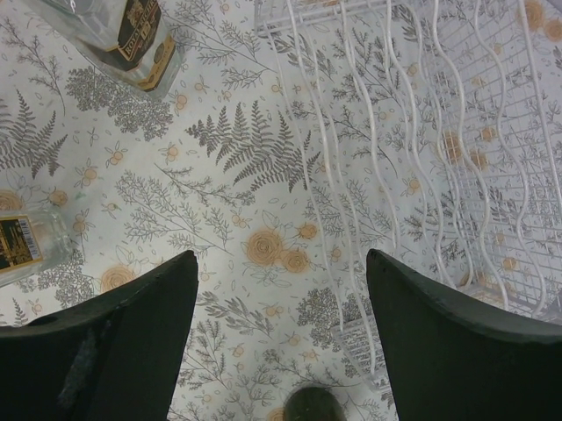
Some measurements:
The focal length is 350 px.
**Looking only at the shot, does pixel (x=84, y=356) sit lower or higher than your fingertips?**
In the shot, pixel (x=84, y=356) appears lower than the fingertips.

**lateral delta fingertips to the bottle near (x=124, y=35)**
Approximately 0.112 metres left.

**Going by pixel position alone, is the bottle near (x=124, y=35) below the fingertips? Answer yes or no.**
No.

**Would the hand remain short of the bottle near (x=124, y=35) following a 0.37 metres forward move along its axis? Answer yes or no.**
no

